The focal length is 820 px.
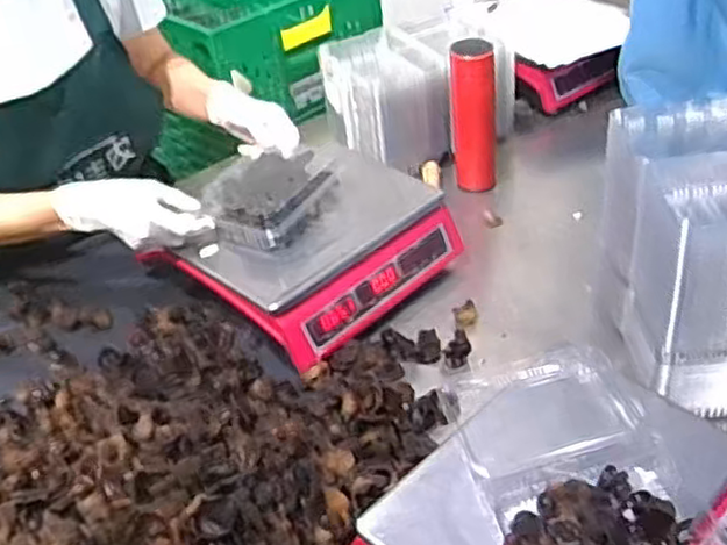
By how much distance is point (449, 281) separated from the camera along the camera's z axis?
1.138 m

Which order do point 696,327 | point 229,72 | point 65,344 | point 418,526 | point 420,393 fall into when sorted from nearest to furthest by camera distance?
point 418,526, point 696,327, point 420,393, point 65,344, point 229,72

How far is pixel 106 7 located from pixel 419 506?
82.1 centimetres

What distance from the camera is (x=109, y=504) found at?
745 mm

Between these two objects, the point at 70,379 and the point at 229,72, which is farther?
the point at 229,72

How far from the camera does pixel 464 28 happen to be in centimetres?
138.4

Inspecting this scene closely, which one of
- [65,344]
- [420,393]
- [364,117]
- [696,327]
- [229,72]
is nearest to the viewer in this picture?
[696,327]

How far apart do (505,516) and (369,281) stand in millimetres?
418

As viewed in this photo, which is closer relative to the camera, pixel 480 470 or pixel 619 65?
pixel 480 470

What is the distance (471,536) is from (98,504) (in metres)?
0.328

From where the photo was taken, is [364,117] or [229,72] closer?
[364,117]

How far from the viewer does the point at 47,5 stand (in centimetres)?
108.4

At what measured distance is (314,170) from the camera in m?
1.092

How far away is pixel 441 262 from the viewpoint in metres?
1.097

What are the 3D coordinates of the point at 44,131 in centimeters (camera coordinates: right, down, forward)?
(-38.8, -17.3, 108.8)

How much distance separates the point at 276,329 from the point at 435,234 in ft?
0.854

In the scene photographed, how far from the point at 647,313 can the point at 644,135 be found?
0.230 meters

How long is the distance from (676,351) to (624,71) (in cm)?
78.1

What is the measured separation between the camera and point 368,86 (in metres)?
1.232

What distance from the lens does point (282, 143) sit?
114.7 centimetres

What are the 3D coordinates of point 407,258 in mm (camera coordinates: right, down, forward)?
(59, -17, 1060)

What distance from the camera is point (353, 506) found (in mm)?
761

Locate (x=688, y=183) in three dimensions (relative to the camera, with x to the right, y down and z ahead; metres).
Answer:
(0.341, -0.095, 0.826)
